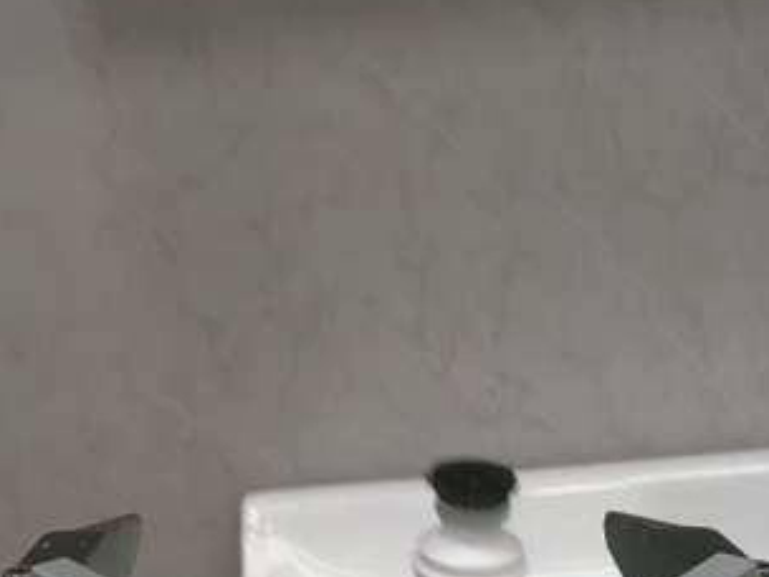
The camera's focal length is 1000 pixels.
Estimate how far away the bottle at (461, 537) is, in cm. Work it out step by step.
Actual size ≈ 3.4 cm
Opposite edges: (421, 537), (517, 537)
Size in the image = 517 - 421 = 96 px
Depth = focal length · actual size / size in the image = 1000 · 3.4 / 96 = 35.4 cm
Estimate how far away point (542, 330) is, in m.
0.534
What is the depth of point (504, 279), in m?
0.528
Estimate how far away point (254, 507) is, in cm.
52.8
